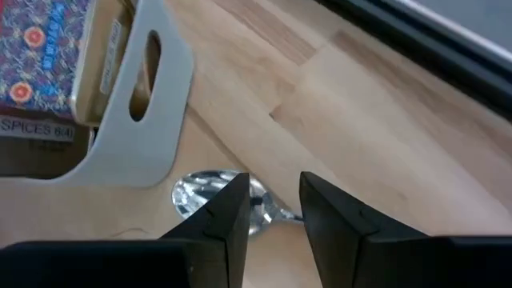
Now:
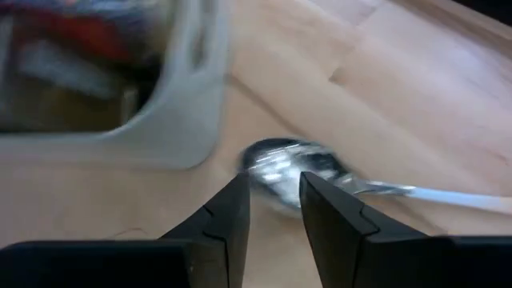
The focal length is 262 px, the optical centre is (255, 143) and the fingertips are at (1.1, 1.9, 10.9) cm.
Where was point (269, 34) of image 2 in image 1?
[225, 71]
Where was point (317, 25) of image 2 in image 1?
[267, 63]
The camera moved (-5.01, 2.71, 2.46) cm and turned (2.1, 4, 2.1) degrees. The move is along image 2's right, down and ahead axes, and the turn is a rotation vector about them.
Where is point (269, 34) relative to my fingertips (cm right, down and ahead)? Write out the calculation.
In image 1: (225, 71)
Lens distortion: small
Corrected for the turn = (225, 71) rotated by (-2.1, -4, -2.1) degrees = (204, 82)
Parallax in x = 204 - 269 = -65 px
Pixels from centre = 204 - 255 = -51 px
Depth = (focal length * move right - pixels from centre * move ahead) / parallax = (262 * (-5.01) - (-51) * 2.46) / (-65) = (-1312.62 - (-125.46)) / (-65) = -1187.16 / (-65) = 18.3 cm
Right of the camera = (x - centre x) * depth / focal length = (269 - 255) * 18.3 / 262 = 1.0 cm
Down from the camera = (y - centre y) * depth / focal length = (34 - 143) * 18.3 / 262 = -7.6 cm
Offset = (right, down, depth) - fingertips = (1.0, -7.6, 18.3) - (1.1, 1.9, 10.9) = (-0.1, -9.5, 7.4) cm
Between the fingers? no
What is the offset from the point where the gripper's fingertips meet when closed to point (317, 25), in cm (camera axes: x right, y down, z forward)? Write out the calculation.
In image 1: (267, 63)
Lens distortion: small
Corrected for the turn = (267, 63) rotated by (-2.1, -4, -2.1) degrees = (246, 73)
Parallax in x = 246 - 317 = -71 px
Pixels from centre = 246 - 255 = -9 px
Depth = (focal length * move right - pixels from centre * move ahead) / parallax = (262 * (-5.01) - (-9) * 2.46) / (-71) = (-1312.62 - (-22.14)) / (-71) = -1290.48 / (-71) = 18.2 cm
Right of the camera = (x - centre x) * depth / focal length = (317 - 255) * 18.2 / 262 = 4.3 cm
Down from the camera = (y - centre y) * depth / focal length = (25 - 143) * 18.2 / 262 = -8.2 cm
Offset = (right, down, depth) - fingertips = (4.3, -8.2, 18.2) - (1.1, 1.9, 10.9) = (3.2, -10.1, 7.3) cm
Between the fingers? no
